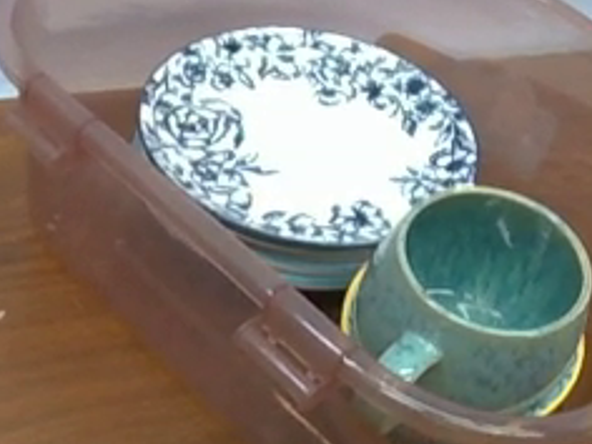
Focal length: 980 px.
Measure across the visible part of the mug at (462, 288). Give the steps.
Physical size ≈ 9.9 cm
Edge pixels: (375, 253), (580, 335)
Apparent size = √((580 − 375)² + (335 − 253)²) = 221 px
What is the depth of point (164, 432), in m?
0.561
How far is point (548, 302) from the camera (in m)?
0.474
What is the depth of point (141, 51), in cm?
66.1
